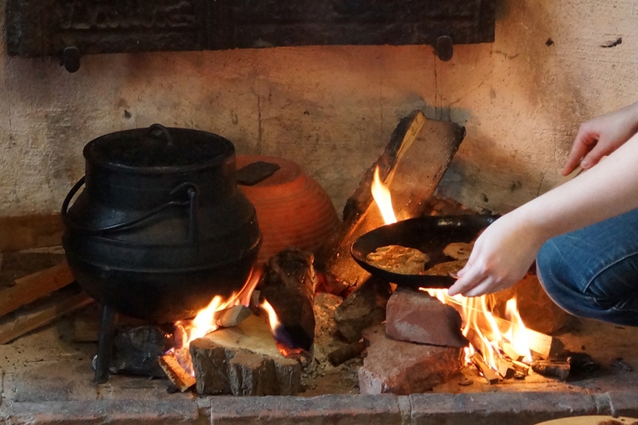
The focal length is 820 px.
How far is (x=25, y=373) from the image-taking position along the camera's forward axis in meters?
2.42

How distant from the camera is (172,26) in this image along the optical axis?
276cm

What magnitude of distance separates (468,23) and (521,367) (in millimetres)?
1239

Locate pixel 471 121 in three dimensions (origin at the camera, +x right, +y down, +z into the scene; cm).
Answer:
(59, -36, 320)

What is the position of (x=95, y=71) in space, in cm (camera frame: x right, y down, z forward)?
(-80, -51, 294)

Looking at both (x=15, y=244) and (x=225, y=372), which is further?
(x=15, y=244)

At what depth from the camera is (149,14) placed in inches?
108

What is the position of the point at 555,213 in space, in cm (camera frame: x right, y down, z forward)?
(46, 0, 159)

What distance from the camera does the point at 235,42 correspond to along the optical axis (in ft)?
9.27

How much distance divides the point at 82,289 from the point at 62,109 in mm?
703

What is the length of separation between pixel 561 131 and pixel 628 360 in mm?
914

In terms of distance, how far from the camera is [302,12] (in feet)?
9.27

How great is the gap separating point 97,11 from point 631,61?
1823 millimetres

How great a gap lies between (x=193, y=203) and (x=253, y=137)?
3.19 feet

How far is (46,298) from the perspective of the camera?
2.86 m

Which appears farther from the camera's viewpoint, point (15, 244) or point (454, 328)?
point (15, 244)

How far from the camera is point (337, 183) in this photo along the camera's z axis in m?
3.33

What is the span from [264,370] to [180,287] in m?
0.35

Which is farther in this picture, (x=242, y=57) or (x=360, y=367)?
(x=242, y=57)

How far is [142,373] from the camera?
245 centimetres

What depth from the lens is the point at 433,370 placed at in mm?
2353
